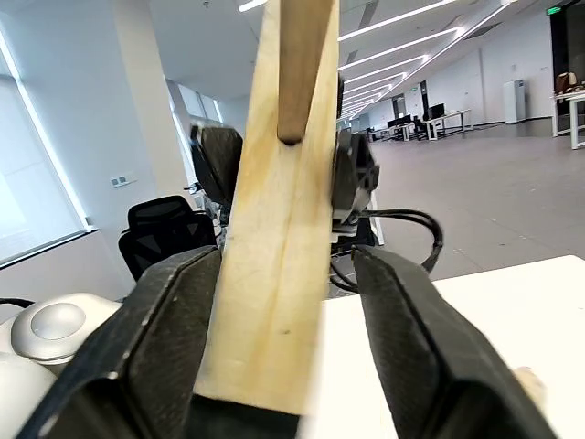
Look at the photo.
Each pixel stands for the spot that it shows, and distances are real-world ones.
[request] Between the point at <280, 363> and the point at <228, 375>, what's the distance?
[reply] 0.7 inches
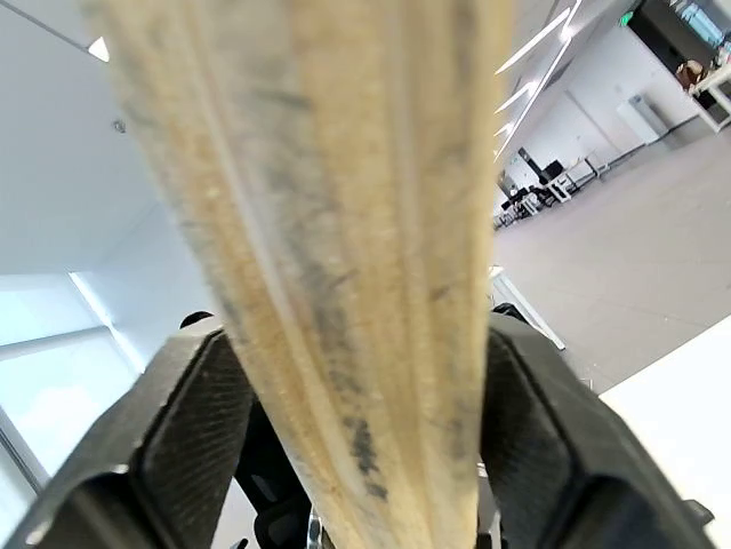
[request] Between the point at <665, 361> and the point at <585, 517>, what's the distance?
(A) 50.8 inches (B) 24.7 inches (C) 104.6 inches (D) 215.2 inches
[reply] B
